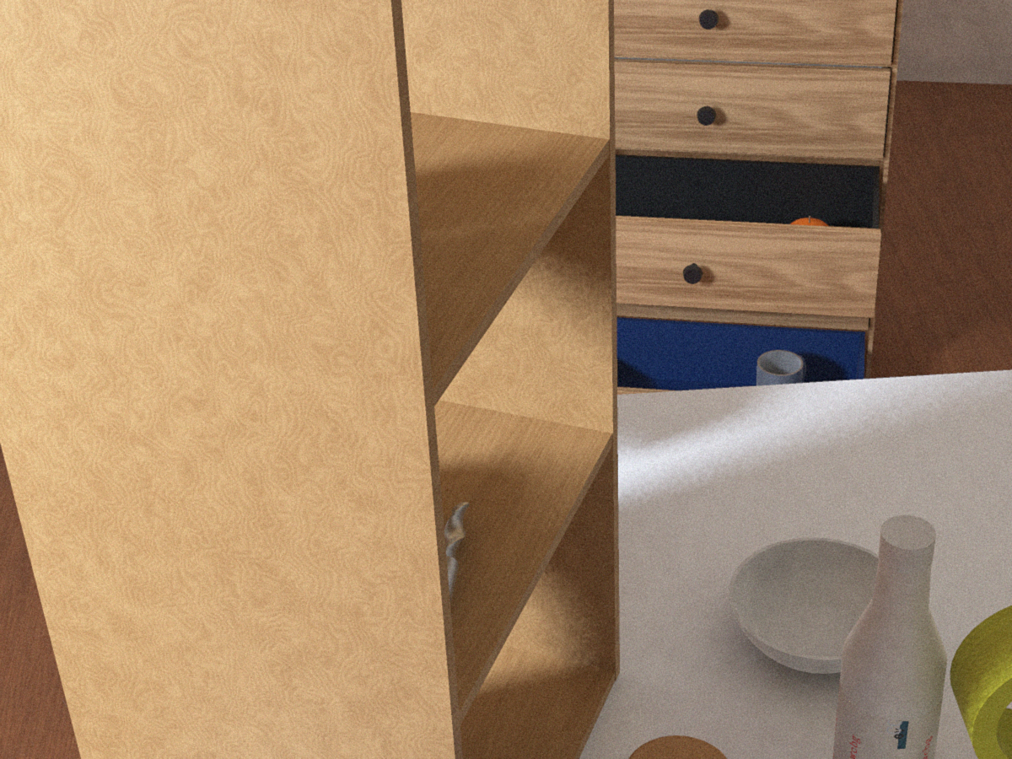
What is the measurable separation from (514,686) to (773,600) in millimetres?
200

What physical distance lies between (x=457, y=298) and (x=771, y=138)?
1.79 metres

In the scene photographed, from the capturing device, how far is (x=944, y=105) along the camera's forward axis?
3.67m

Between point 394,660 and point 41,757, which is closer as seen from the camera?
point 394,660

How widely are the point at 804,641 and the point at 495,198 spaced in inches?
18.37

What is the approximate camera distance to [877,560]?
1266mm

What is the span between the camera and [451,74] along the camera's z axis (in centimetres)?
100.8

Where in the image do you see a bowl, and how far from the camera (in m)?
[803,600], 1.285 m

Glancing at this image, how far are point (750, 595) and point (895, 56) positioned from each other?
55.53 inches

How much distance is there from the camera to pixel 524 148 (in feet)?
3.25

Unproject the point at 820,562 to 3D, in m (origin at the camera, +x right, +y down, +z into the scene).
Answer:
(0.225, 0.131, 1.287)

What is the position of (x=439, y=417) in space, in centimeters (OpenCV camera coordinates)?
(-4.2, 2.4, 113.2)

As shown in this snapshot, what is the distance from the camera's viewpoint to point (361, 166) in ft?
2.42

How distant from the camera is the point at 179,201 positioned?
78.4cm

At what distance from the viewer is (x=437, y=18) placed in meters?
0.99

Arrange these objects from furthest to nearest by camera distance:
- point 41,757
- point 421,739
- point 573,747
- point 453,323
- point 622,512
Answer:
point 41,757, point 622,512, point 573,747, point 421,739, point 453,323

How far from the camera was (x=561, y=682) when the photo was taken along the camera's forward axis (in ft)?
4.00

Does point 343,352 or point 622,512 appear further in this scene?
point 622,512
